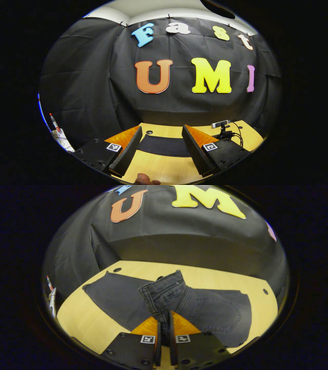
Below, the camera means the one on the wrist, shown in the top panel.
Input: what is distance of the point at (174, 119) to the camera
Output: 63.3 centimeters
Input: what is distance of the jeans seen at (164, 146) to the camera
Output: 38.6 centimeters
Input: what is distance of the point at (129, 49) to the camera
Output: 55.5 centimeters
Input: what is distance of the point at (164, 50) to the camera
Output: 52.9 centimeters
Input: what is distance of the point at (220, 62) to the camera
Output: 46.6 centimeters
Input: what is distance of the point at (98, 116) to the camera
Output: 47.9 centimeters
